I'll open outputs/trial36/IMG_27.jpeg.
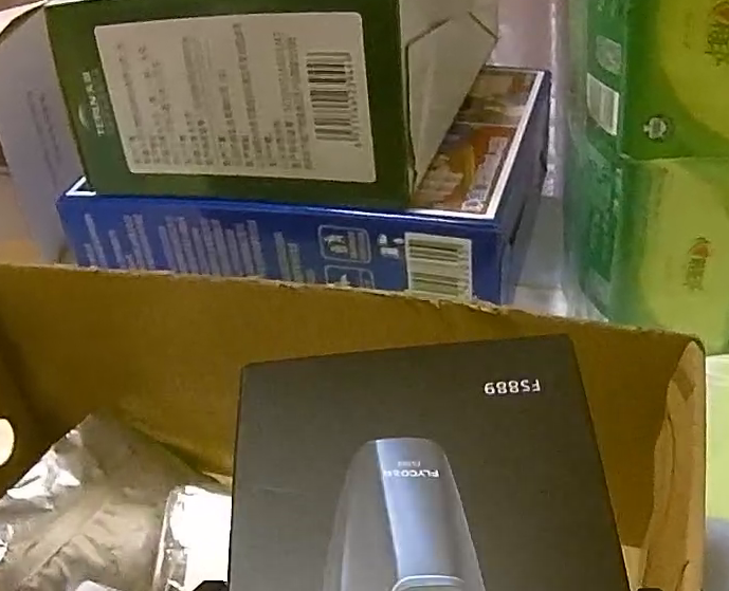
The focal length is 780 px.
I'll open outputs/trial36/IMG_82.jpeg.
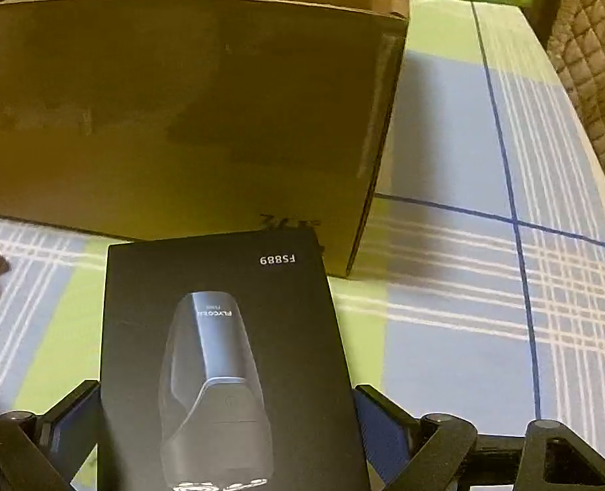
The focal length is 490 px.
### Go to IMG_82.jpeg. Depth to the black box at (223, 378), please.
Around 12.8 cm.

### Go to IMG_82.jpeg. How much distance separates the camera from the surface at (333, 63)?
Around 14.1 cm.

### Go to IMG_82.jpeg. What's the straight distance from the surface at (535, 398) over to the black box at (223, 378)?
Around 14.8 cm.

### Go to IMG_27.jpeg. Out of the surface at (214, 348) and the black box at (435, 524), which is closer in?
The black box at (435, 524).

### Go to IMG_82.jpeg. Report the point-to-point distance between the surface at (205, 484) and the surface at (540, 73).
Around 41.5 cm.

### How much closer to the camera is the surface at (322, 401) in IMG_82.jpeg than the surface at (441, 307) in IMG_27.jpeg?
15.4 cm.

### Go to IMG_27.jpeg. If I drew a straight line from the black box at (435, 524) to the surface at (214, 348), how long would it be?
Around 21.2 cm.

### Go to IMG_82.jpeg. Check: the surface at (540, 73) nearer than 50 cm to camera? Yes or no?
Yes.

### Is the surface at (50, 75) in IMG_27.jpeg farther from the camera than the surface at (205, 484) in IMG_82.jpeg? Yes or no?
Yes.

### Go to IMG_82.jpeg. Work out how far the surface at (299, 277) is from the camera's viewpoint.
Around 15.4 cm.

